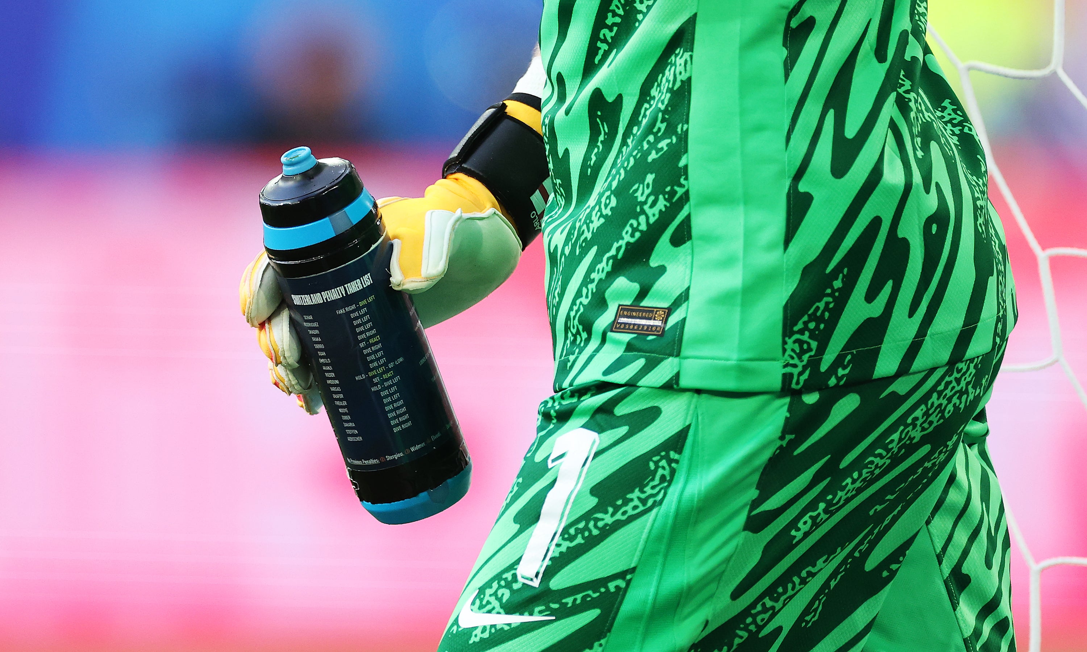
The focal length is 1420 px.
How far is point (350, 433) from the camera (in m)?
1.03
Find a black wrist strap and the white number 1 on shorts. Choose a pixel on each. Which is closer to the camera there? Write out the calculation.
Black wrist strap: at (507, 166), depth ~ 111.3 cm
White number 1 on shorts: at (558, 501), depth ~ 84.5 cm
Compare the depths: 84.5 < 111.3
Answer: white number 1 on shorts
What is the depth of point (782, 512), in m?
0.85
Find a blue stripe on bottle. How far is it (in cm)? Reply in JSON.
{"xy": [319, 226], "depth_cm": 99.5}
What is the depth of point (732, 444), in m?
0.83
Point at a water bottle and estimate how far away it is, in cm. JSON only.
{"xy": [364, 340], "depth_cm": 100.5}
